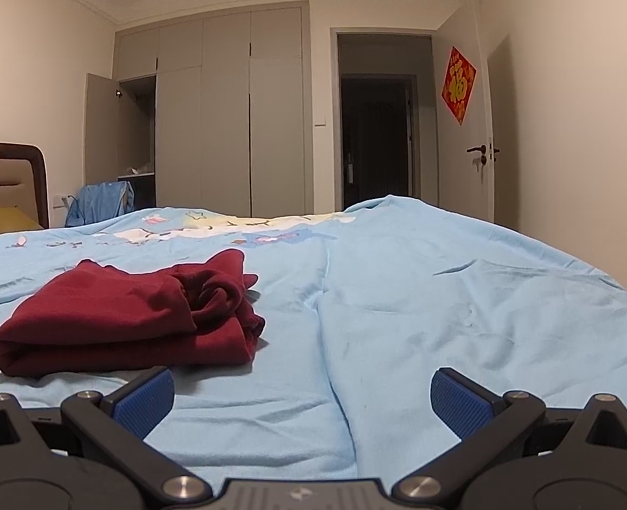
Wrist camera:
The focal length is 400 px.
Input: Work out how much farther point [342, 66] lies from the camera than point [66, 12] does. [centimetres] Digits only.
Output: 151.9
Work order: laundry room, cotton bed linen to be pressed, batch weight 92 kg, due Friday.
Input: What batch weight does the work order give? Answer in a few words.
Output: 92 kg
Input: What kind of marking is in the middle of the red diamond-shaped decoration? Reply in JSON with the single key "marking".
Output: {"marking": "gold Chinese character"}
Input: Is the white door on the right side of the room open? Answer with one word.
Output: Yes
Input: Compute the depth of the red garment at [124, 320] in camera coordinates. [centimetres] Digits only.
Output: 25.9
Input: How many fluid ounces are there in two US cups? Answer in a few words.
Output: 16 fluid ounces
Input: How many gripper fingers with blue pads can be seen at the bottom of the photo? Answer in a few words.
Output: Two fingers
